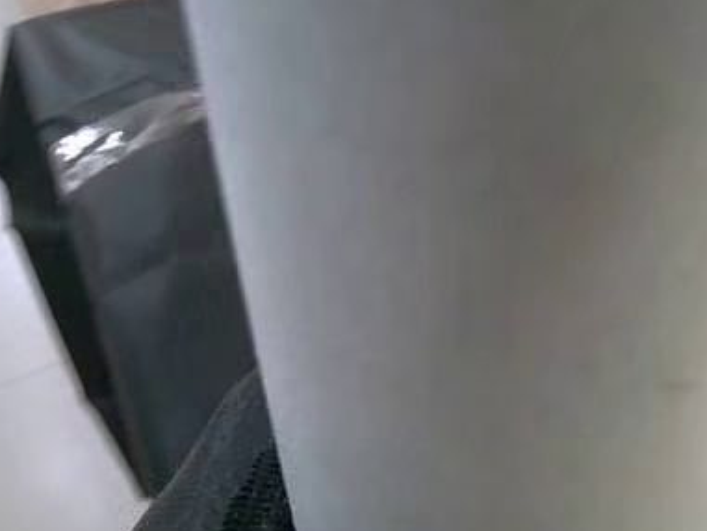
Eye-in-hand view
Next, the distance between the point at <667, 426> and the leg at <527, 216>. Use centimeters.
~1.9 cm
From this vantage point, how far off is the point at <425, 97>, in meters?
It's about 0.047 m away.
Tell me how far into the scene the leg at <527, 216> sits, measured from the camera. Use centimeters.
Somewhere near 4.9 cm.
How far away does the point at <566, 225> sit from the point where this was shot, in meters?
About 0.049 m.
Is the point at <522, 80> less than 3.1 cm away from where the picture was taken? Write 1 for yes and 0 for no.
0
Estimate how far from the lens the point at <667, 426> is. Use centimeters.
Looks like 5.2 cm.
